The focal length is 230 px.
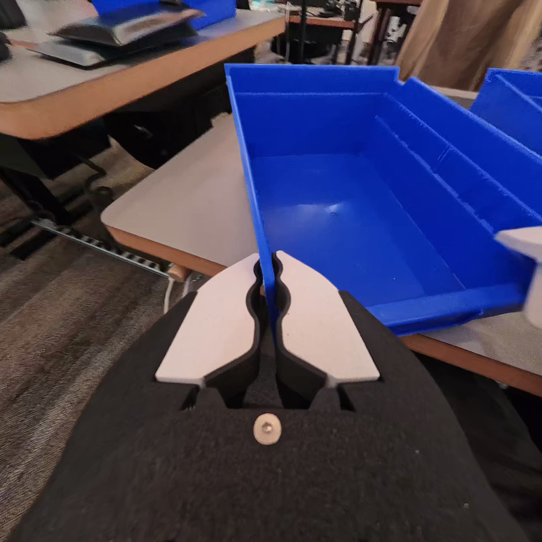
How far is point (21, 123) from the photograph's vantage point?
0.708ft

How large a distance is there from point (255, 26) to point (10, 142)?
0.518 m

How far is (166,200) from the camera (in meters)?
0.286

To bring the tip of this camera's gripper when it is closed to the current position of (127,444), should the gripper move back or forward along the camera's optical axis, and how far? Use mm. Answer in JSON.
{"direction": "back", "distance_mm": 97}

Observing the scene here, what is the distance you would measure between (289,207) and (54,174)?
39.3 centimetres

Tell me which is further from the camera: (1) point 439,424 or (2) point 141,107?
(2) point 141,107

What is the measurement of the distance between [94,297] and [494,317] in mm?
1289

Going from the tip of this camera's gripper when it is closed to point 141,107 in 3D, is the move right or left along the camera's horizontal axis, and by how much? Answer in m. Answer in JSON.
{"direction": "left", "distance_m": 0.194}

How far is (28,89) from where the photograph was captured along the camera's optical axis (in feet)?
0.728

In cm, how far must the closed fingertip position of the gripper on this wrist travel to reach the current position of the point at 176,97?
41.9

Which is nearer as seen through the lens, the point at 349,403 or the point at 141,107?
the point at 349,403

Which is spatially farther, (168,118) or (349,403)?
(168,118)

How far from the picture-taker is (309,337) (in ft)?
0.245

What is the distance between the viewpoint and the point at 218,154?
14.11 inches

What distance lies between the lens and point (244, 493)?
0.040 meters

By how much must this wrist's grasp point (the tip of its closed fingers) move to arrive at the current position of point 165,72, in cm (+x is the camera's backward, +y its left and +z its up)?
(-18.3, 15.0, 27.6)

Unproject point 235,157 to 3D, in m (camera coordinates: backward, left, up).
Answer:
(-0.354, 0.056, 0.177)

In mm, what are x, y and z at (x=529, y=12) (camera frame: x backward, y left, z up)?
(-1062, -1208, 1205)

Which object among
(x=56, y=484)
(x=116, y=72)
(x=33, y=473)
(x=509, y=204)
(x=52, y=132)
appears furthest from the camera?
(x=33, y=473)

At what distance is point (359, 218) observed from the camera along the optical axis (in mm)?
264

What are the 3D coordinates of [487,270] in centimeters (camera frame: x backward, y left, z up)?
(-19.3, -18.3, 0.1)

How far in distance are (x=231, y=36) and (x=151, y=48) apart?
0.192 m

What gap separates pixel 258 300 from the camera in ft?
0.348

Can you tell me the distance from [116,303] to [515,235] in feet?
3.974

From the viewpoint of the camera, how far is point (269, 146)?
0.316m

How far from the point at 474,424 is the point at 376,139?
37.0 centimetres

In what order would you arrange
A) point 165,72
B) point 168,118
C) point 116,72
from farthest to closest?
1. point 168,118
2. point 165,72
3. point 116,72
